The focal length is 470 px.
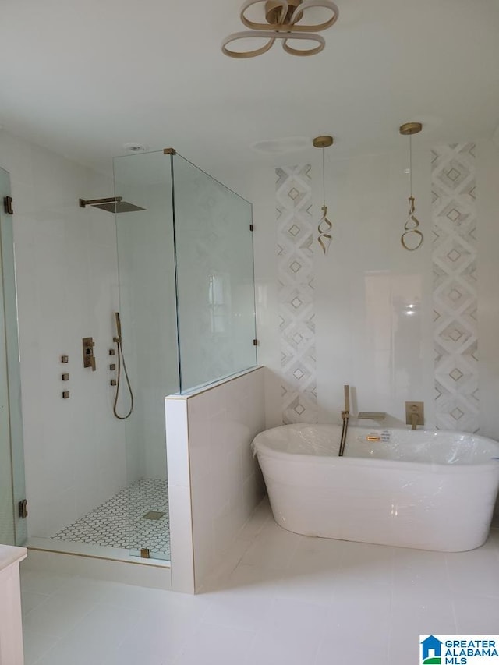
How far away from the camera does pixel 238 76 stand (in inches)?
89.8

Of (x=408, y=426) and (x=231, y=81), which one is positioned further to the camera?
(x=408, y=426)

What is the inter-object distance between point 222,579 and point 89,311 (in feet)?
6.89

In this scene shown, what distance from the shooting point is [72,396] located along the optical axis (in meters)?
3.42

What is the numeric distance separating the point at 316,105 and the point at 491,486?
239 centimetres

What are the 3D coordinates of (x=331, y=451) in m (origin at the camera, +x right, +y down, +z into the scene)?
(0.63, 0.91, 3.63)

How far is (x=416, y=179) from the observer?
11.4ft

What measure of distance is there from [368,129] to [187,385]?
2.00m

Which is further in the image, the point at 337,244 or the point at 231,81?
the point at 337,244

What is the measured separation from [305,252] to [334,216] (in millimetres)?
357

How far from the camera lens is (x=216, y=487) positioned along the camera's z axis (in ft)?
9.50

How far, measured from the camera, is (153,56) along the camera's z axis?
6.88 ft

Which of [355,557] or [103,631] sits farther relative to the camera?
[355,557]

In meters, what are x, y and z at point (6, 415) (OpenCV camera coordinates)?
(-1.46, 0.50, 2.85)

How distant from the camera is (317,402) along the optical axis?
379cm

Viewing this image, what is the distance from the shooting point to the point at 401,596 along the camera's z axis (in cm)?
245

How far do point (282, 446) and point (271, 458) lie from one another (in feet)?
1.51

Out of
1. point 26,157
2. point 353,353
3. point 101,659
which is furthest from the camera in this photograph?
point 353,353

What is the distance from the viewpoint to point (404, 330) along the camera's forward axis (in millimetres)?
3551

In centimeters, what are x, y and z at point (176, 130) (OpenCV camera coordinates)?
(-46, -126, 296)

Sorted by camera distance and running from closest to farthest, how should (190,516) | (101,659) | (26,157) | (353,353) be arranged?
(101,659) < (190,516) < (26,157) < (353,353)

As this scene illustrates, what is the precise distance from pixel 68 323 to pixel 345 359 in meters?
2.09

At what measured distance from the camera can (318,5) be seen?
1.64 metres
